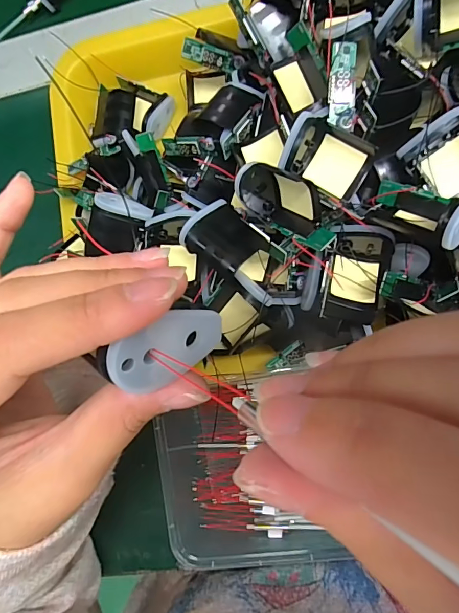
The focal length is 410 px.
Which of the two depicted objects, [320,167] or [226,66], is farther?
[226,66]

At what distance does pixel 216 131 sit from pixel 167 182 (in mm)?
67

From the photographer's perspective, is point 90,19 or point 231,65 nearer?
point 231,65

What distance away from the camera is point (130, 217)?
25.1 cm

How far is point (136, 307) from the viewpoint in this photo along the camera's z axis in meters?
0.09

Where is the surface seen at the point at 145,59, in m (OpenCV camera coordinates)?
(-0.064, -0.187, 0.307)

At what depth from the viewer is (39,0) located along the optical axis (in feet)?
1.12

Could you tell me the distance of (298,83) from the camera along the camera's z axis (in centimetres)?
23.6

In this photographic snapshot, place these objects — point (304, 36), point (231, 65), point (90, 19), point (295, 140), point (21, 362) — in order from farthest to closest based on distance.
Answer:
point (90, 19) → point (231, 65) → point (304, 36) → point (295, 140) → point (21, 362)

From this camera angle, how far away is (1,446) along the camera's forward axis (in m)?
0.11

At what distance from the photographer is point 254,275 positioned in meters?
0.25

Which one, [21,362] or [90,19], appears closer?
[21,362]

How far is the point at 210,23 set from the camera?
0.961 feet

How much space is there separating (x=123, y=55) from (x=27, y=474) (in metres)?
0.30

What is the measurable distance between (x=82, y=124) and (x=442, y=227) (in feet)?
0.87

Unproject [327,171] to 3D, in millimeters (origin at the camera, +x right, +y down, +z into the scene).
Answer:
(53, -73, 221)

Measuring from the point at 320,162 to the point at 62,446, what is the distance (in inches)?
7.31

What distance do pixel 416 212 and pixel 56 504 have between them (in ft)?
0.69

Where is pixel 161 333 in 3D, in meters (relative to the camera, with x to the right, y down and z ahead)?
(-0.018, 0.007, 0.108)

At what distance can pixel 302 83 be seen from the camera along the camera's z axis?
0.779 feet

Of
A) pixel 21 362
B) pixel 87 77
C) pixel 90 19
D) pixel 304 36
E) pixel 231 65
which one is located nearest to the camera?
pixel 21 362

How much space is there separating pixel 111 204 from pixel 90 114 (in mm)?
113

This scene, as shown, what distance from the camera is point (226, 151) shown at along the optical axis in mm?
249
